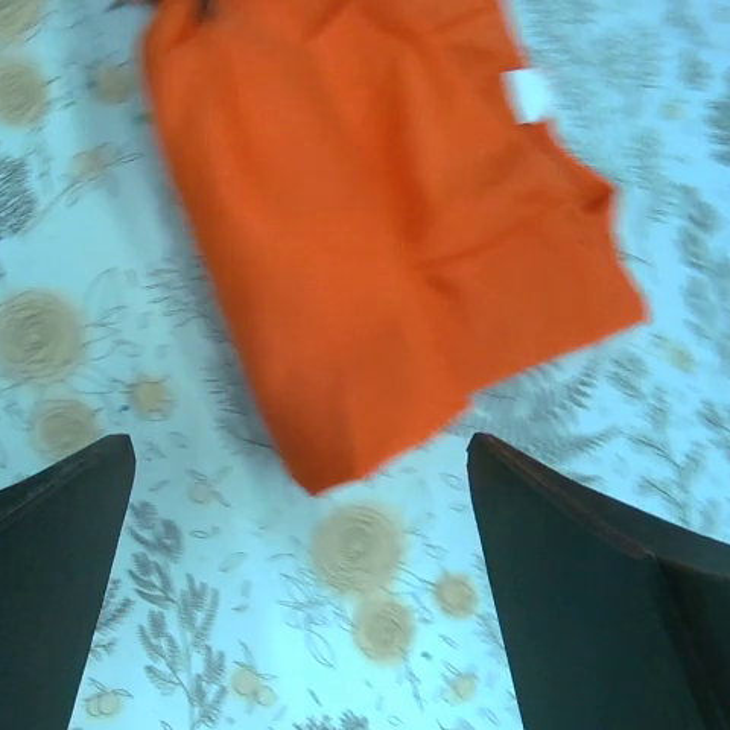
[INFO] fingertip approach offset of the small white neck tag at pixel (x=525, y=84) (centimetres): 21.9
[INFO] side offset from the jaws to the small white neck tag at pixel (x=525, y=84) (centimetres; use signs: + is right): 11.1
